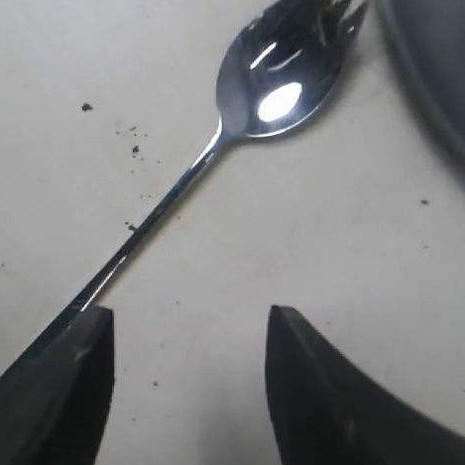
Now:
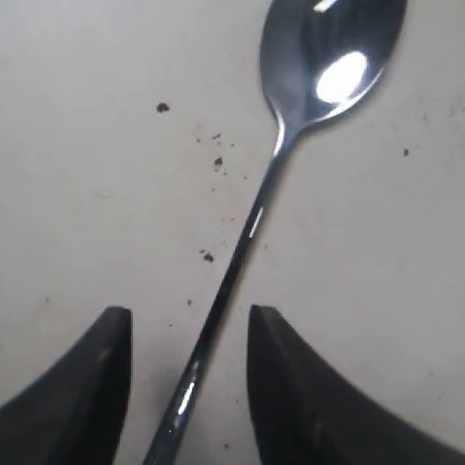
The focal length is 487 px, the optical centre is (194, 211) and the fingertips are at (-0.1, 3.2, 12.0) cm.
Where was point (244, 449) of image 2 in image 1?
[177, 391]
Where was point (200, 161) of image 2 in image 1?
[118, 148]
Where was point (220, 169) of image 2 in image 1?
[137, 155]
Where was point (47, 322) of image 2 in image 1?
[3, 283]
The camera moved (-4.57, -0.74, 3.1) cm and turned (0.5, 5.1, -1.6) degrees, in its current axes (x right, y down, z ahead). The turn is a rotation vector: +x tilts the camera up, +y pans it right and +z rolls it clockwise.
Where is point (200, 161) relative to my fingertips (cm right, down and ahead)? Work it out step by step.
Same point in image 1: (118, 148)
Lens distortion: small
With the camera's turn undone = (118, 148) rotated by (-0.5, -5.1, 1.6) degrees = (75, 148)
Shift in x = 75 - 200 = -125 px
Pixels from centre = 75 - 194 = -119 px
Depth = (focal length × move right - pixels from centre × move ahead) / shift = (487 × (-4.57) - (-119) × 3.1) / (-125) = (-2225.59 - (-368.9)) / (-125) = -1856.69 / (-125) = 14.9 cm
Right of the camera = (x - centre x) × depth / focal length = (200 - 194) × 14.9 / 487 = 0.2 cm
Down from the camera = (y - centre y) × depth / focal length = (161 - 211) × 14.9 / 487 = -1.5 cm
Offset = (right, down, depth) - fingertips = (0.2, -1.5, 14.9) - (-0.1, 3.2, 12.0) = (0.3, -4.7, 2.9) cm
Between the fingers? no
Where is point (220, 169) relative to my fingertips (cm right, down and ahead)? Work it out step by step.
Same point in image 1: (137, 155)
Lens distortion: small
With the camera's turn undone = (137, 155) rotated by (-0.5, -5.1, 1.6) degrees = (94, 156)
Shift in x = 94 - 220 = -126 px
Pixels from centre = 94 - 194 = -100 px
Depth = (focal length × move right - pixels from centre × move ahead) / shift = (487 × (-4.57) - (-100) × 3.1) / (-126) = (-2225.59 - (-310)) / (-126) = -1915.59 / (-126) = 15.2 cm
Right of the camera = (x - centre x) × depth / focal length = (220 - 194) × 15.2 / 487 = 0.8 cm
Down from the camera = (y - centre y) × depth / focal length = (169 - 211) × 15.2 / 487 = -1.3 cm
Offset = (right, down, depth) - fingertips = (0.8, -1.3, 15.2) - (-0.1, 3.2, 12.0) = (0.9, -4.5, 3.2) cm
Between the fingers? no
